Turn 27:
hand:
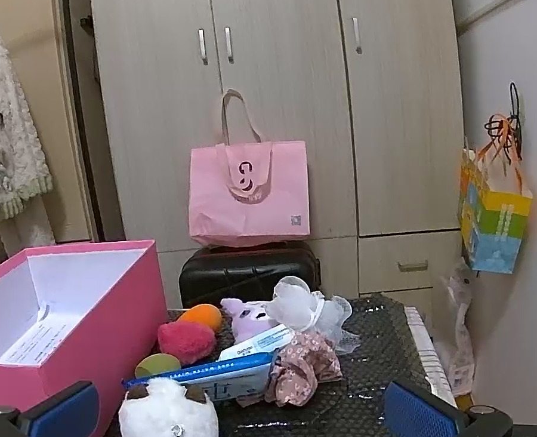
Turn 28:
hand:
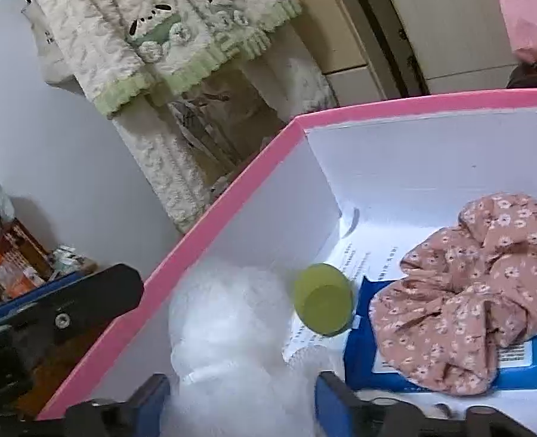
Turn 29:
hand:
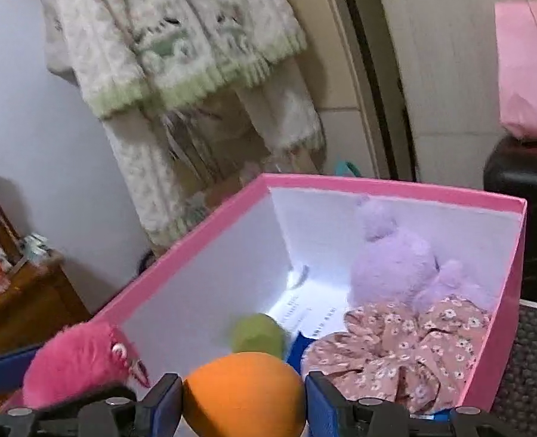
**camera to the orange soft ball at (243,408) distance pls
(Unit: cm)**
around 12.3cm

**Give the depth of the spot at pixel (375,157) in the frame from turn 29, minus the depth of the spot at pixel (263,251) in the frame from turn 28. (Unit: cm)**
95.2cm

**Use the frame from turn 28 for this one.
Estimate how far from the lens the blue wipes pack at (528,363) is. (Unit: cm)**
around 18.4cm

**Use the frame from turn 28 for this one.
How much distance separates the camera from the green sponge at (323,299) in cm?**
around 28.0cm

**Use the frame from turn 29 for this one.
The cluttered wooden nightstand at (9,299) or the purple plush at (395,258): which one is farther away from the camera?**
the cluttered wooden nightstand

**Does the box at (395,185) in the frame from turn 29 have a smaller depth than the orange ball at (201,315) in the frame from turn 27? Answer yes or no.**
yes

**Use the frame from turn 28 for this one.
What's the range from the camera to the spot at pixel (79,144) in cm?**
around 137.5cm

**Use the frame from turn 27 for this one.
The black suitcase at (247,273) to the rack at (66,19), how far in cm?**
around 79.5cm

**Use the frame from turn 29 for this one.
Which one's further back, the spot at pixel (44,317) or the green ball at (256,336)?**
the spot at pixel (44,317)

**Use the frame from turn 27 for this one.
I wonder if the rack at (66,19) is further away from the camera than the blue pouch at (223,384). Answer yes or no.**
yes

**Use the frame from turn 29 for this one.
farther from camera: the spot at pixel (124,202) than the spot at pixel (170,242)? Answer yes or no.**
yes

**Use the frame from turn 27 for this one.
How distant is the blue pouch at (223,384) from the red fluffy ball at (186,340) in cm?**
around 11.2cm

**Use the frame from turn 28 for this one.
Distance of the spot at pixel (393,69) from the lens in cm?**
around 78.1cm

